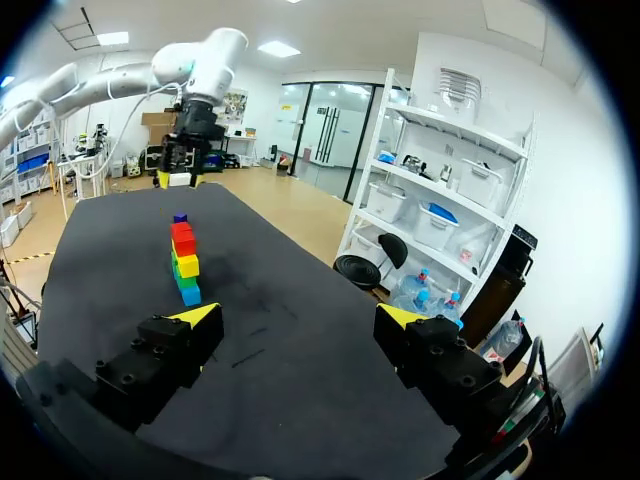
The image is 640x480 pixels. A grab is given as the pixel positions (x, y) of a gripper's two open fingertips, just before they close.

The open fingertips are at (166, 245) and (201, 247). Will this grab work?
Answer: Yes

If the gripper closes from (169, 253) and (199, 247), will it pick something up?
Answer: Yes

